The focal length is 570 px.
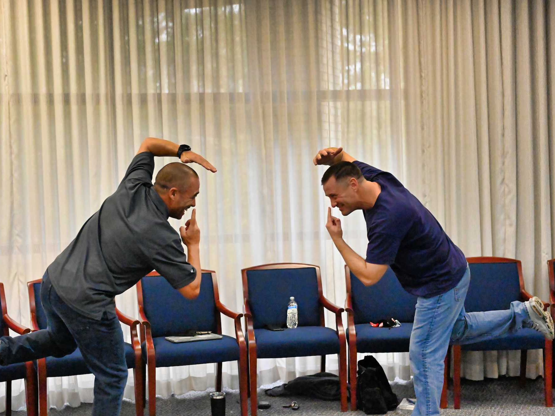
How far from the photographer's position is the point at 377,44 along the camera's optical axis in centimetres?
478

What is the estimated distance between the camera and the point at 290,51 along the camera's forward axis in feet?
15.7

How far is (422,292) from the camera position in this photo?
2971 millimetres

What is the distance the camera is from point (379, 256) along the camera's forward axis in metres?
2.76

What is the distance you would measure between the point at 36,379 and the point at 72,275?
4.47ft

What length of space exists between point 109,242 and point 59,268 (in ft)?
0.98

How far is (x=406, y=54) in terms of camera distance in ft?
15.7

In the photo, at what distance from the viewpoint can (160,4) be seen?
4.62 meters

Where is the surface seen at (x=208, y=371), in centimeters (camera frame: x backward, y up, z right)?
(-463, -134, -57)

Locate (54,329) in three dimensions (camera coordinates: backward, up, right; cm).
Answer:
(-291, -63, -115)

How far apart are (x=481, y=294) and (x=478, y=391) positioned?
2.46ft

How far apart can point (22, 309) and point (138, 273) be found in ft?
6.98

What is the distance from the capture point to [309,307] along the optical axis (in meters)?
4.43

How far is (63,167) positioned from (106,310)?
6.96 ft

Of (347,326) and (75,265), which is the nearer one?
(75,265)

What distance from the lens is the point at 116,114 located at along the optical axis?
459 centimetres

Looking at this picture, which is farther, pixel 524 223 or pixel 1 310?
pixel 524 223

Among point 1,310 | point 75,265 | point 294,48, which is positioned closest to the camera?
point 75,265

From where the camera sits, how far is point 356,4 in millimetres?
4745

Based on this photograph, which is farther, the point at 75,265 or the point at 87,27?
the point at 87,27

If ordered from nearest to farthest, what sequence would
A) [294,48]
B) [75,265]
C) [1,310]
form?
[75,265], [1,310], [294,48]

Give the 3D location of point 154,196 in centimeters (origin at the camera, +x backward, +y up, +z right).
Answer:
(-277, 6, -60)

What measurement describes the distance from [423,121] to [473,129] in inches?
16.0
